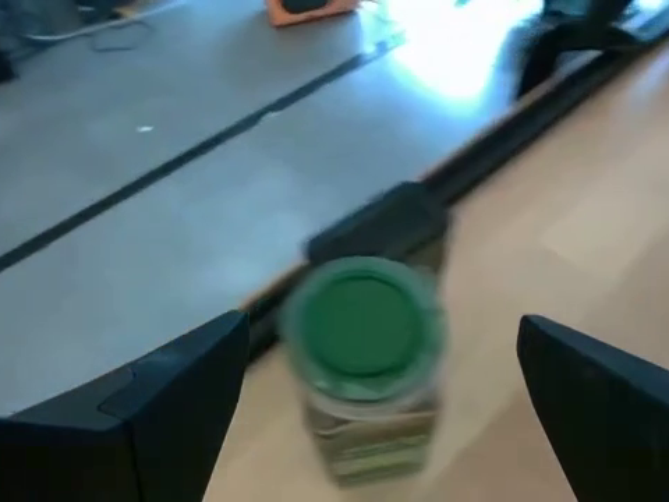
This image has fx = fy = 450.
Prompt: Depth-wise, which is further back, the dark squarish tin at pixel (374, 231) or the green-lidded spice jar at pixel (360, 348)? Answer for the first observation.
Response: The dark squarish tin, I'd say.

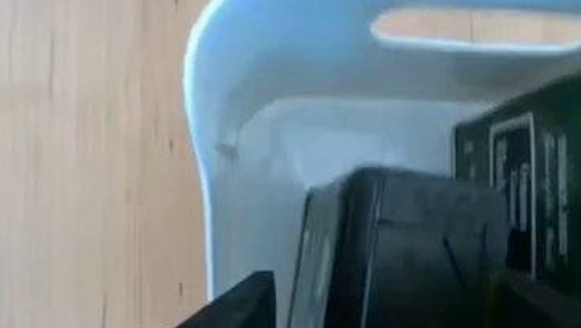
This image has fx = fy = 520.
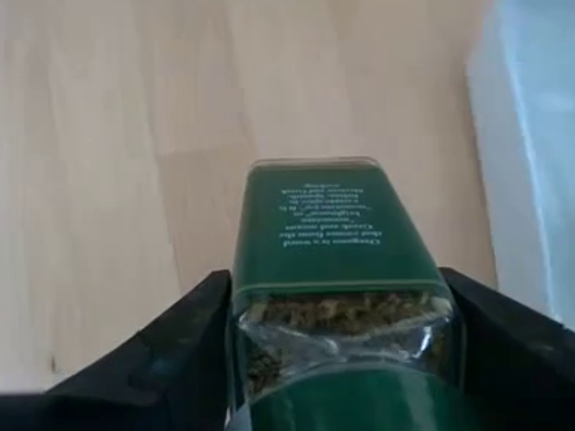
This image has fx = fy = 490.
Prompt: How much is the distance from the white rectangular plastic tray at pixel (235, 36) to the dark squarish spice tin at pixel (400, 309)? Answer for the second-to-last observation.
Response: About 0.06 m apart.

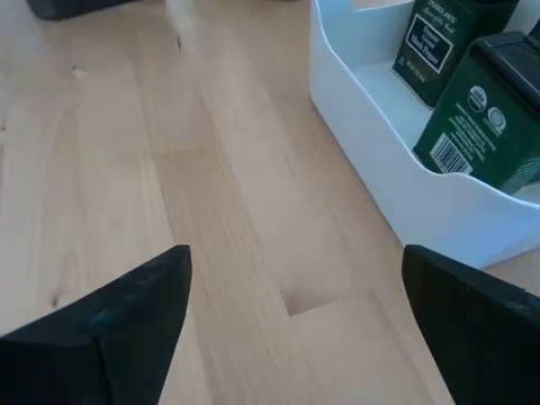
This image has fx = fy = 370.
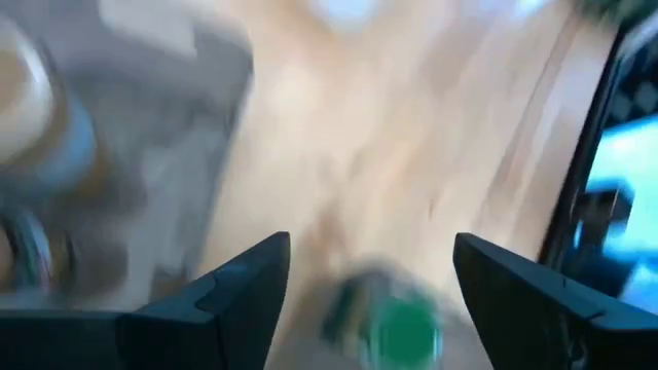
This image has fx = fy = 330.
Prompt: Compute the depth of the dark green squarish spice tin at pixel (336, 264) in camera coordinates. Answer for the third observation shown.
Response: Depth: 0.09 m.

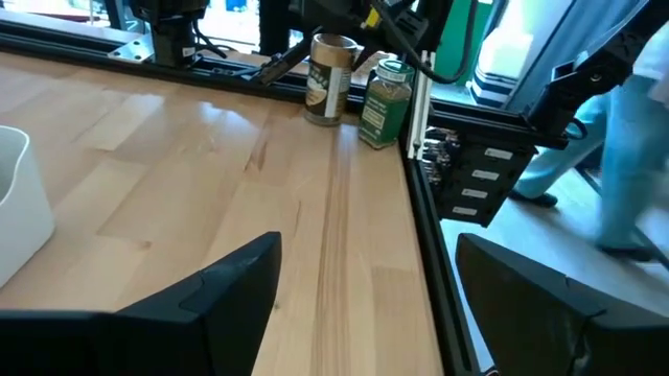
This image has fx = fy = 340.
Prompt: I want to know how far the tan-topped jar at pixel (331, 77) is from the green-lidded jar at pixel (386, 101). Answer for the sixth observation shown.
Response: They're about 0.08 m apart.

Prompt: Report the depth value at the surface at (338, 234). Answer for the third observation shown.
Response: Maybe 0.10 m.

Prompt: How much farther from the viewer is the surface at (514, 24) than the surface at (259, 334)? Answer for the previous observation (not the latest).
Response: It's 0.35 m deeper.

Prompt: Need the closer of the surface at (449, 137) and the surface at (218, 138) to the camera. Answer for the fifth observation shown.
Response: The surface at (218, 138), it seems.

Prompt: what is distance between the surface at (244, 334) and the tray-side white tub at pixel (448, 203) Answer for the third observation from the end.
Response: ~0.11 m

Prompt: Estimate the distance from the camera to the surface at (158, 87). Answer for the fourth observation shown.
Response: Looks like 0.28 m.

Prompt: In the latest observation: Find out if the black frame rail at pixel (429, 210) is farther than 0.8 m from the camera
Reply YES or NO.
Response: NO

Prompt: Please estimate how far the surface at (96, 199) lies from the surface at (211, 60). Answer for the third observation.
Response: Approximately 0.08 m.

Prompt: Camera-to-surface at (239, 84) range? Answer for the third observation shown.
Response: Approximately 0.23 m.

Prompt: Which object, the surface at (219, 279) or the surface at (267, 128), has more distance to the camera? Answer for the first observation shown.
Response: That would be the surface at (267, 128).

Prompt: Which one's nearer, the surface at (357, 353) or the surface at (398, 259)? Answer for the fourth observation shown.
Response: The surface at (357, 353) is closer to the camera.

